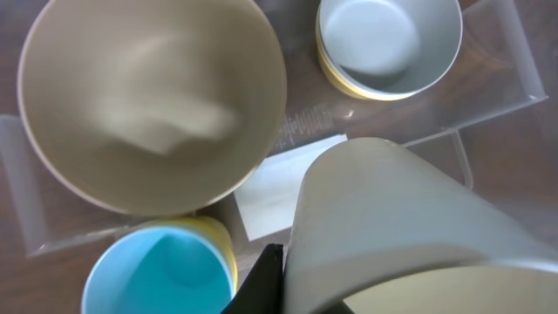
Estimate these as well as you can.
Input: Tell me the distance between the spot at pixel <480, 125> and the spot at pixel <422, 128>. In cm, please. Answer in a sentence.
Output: The distance is about 7.0 cm.
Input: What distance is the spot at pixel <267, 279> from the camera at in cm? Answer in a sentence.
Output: The camera is 6.8 cm from the spot at pixel <267, 279>.
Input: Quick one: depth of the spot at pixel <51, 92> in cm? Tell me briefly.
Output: Estimated at 18.6 cm.
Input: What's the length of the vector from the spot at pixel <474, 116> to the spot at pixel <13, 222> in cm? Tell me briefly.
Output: Roughly 47.3 cm in a straight line.
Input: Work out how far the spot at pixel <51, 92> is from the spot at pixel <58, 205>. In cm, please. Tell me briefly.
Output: About 13.2 cm, straight-line.
